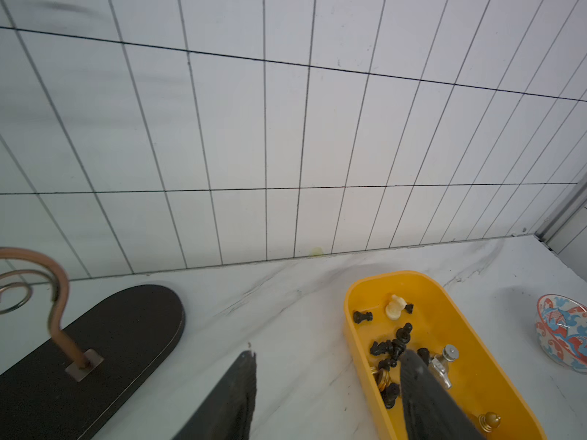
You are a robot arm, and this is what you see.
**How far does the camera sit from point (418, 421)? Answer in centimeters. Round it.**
7 centimetres

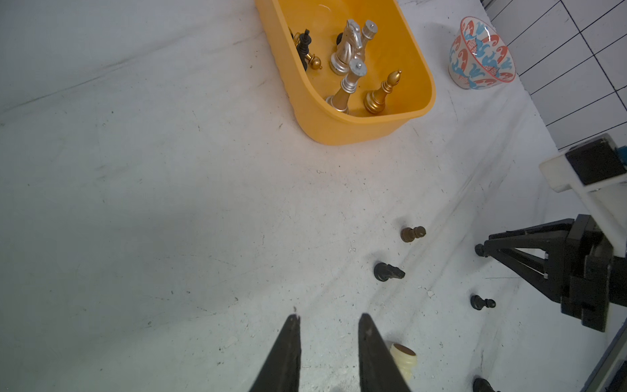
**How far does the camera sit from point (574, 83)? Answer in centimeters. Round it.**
45 centimetres

